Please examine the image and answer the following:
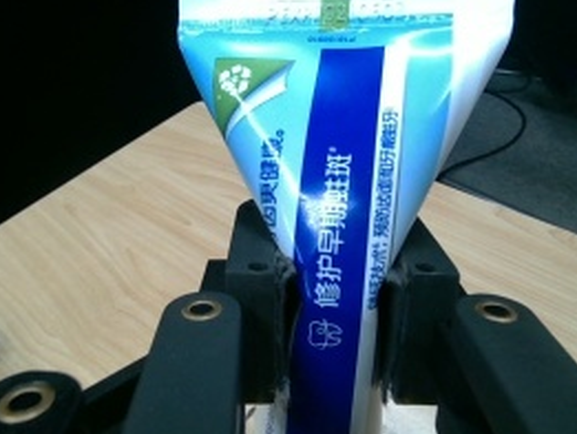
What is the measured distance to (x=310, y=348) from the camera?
83 mm

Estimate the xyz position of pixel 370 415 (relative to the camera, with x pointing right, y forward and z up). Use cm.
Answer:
(1.5, 8.7, -3.6)

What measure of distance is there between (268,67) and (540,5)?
64.84 inches

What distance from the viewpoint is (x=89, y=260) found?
440 mm

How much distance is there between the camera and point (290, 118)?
77mm

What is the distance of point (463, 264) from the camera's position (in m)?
0.383

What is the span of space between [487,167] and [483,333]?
4.887ft

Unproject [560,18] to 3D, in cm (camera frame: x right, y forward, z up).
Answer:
(76.8, 136.1, 55.9)

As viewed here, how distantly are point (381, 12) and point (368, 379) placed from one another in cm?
6.1

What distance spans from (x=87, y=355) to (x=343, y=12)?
1.182 ft

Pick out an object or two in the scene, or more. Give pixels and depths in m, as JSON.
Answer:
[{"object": "toothpaste tube", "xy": [343, 187], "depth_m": 0.079}]

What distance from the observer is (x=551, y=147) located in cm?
146.5

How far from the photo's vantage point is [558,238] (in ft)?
1.283

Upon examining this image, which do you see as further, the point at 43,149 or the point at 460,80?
the point at 43,149

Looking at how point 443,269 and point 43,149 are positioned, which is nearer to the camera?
point 443,269

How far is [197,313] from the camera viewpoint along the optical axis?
73 mm

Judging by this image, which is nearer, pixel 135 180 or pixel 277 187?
pixel 277 187

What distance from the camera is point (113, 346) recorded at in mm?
368
